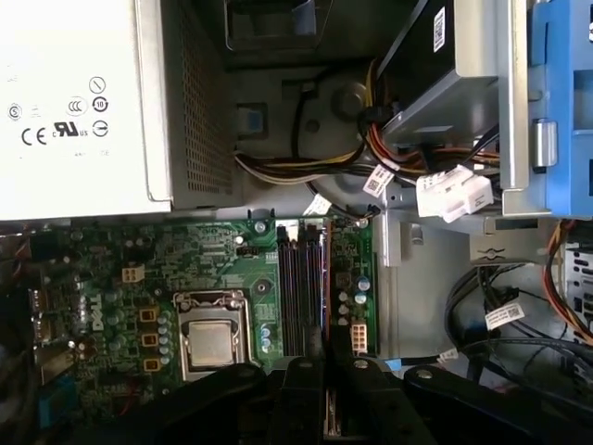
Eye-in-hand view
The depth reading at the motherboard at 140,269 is 258 millimetres.
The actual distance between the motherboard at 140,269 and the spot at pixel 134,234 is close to 26 millimetres.
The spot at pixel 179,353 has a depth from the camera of 262 millimetres.
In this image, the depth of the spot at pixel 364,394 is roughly 95 millimetres.
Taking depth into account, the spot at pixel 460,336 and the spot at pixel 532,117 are 207 millimetres apart.
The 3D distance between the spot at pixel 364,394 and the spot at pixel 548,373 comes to 262 millimetres.
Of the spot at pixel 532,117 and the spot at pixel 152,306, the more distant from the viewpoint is the spot at pixel 152,306.
